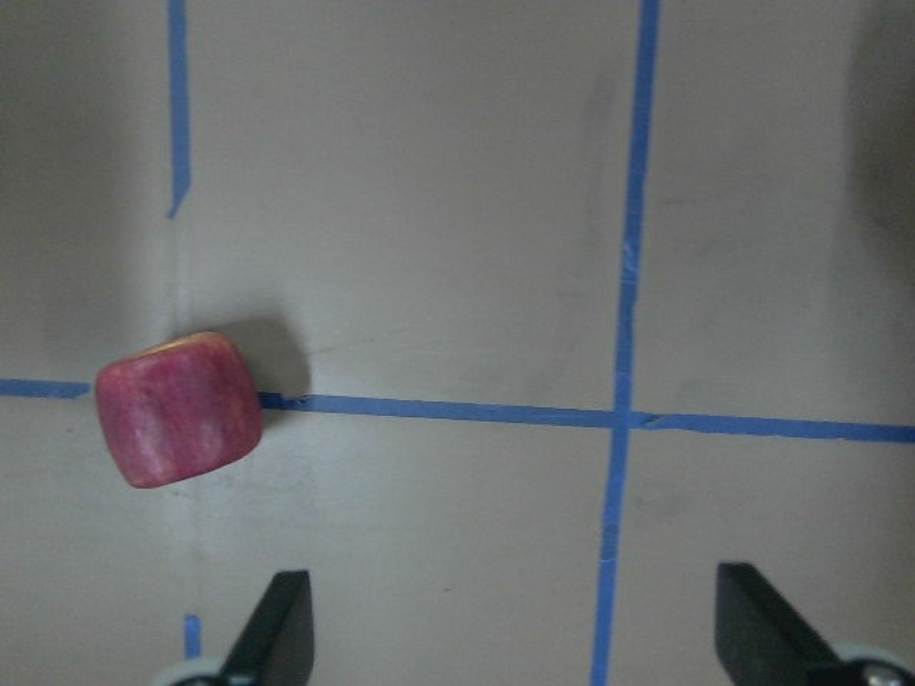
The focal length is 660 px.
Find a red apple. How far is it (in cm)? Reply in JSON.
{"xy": [179, 408], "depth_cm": 31.5}
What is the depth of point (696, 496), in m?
0.375
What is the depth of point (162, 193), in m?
0.357
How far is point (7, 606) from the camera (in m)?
0.402
